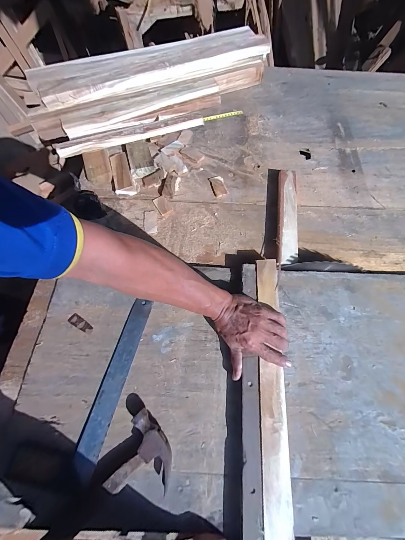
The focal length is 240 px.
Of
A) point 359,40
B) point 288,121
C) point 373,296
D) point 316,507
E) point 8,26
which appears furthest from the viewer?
point 359,40

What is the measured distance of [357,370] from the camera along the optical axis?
0.444 metres

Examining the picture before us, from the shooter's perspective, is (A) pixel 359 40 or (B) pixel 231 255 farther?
(A) pixel 359 40

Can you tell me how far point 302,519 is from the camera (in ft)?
1.265

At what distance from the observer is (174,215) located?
582 millimetres

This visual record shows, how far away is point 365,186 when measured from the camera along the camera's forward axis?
1.947 ft

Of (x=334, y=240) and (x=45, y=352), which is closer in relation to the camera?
(x=45, y=352)

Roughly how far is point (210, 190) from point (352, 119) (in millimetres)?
545

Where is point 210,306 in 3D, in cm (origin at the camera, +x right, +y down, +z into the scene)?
(1.7, 5.6, 41.3)

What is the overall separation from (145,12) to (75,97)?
125.0 cm

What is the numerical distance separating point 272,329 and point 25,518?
0.449 meters

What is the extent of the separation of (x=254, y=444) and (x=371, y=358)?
0.265 metres

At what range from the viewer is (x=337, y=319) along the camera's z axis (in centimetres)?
47.4

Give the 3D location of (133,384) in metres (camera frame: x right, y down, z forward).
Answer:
(-0.116, 0.194, 0.458)

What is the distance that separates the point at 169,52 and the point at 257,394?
0.947m

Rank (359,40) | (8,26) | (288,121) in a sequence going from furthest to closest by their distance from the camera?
(359,40) → (8,26) → (288,121)

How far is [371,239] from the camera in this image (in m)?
0.540

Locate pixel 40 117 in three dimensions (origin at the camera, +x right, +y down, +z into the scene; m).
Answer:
(-0.431, -0.419, 0.643)

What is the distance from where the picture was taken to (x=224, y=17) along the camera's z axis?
1.451 metres

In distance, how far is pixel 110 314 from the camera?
1.648ft

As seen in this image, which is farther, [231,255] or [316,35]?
[316,35]

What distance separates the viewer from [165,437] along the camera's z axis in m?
0.422

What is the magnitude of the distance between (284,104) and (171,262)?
73.2 centimetres
